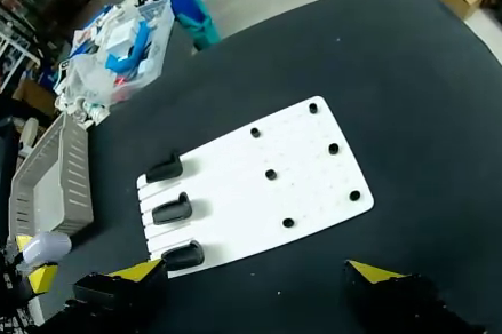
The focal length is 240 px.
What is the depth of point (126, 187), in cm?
36.3
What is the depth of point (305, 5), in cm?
36.8
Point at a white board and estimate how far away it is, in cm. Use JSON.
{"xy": [241, 207], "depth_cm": 29.1}
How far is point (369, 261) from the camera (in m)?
0.24
